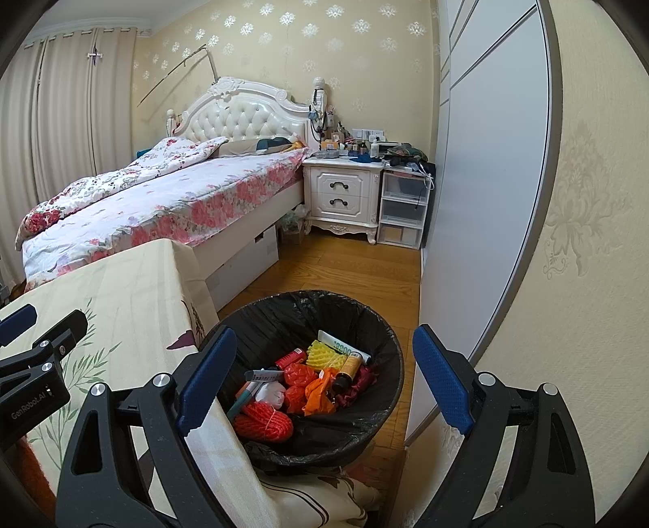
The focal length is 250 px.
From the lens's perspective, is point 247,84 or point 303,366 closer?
point 303,366

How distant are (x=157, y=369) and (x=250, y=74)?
7.914 ft

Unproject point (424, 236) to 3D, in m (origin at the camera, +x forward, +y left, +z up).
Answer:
(1.647, -0.692, 0.180)

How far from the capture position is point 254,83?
5.547 feet

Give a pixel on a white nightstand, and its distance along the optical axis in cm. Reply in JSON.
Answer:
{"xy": [341, 195], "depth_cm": 161.6}

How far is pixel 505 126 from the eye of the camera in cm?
29.5

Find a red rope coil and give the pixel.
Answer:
[264, 423]

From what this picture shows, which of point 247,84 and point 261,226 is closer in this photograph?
point 261,226

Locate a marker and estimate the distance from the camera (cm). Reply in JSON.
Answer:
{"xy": [264, 375], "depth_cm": 29.9}

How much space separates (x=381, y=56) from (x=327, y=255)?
5.243 ft

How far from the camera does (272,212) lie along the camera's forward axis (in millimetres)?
1376

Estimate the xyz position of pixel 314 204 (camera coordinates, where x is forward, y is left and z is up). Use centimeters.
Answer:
(169.6, 7.4, 39.6)

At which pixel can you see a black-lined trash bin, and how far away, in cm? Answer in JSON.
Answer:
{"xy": [377, 390], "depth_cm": 27.6}

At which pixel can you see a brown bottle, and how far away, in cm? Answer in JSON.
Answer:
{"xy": [349, 368], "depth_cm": 31.7}

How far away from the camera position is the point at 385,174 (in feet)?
4.910

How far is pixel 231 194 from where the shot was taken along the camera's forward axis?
998 millimetres

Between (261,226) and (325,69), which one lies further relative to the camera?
(325,69)

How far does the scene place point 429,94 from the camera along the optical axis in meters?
1.442

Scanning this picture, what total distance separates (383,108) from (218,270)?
63.65 inches

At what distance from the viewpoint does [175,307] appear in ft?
0.847

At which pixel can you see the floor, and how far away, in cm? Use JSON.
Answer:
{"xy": [345, 264], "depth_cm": 150.2}

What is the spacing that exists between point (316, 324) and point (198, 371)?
0.332 meters

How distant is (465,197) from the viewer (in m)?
0.591
